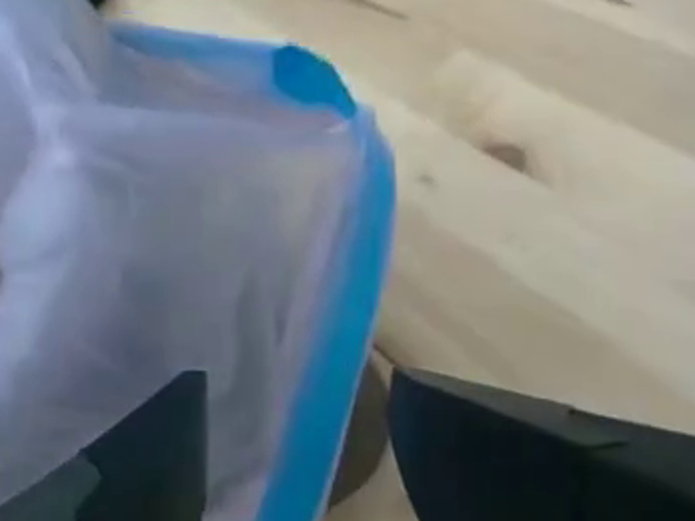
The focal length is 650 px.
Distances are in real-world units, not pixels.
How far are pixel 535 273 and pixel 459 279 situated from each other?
3.6cm

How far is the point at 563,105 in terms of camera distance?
0.358 meters

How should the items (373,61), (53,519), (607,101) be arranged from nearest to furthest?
(53,519) < (607,101) < (373,61)

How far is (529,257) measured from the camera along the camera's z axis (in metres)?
0.334

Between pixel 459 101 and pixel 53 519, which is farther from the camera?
pixel 459 101

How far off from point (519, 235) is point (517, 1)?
0.480ft

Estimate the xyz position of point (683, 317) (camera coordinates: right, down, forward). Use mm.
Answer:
(139, 25, 299)

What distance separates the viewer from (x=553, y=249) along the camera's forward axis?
1.087 feet

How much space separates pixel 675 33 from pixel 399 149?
143 mm

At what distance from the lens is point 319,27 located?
45.1cm

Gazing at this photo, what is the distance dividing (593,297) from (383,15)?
22.8 centimetres

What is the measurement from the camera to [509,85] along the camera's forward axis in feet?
1.231

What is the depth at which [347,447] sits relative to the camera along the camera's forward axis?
0.330 m

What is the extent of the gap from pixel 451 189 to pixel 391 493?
161 millimetres

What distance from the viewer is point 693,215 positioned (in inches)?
12.37

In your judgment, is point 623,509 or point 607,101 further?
point 607,101

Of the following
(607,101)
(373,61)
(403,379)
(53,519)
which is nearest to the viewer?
(53,519)

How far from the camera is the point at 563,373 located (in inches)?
12.09

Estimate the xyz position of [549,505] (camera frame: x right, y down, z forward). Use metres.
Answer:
(0.019, 0.024, 0.066)

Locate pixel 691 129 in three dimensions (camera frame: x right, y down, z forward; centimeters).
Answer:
(15.5, -6.0, 32.9)

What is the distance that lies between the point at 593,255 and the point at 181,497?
278 millimetres

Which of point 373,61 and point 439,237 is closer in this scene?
point 439,237

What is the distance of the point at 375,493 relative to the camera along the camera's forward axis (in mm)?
317
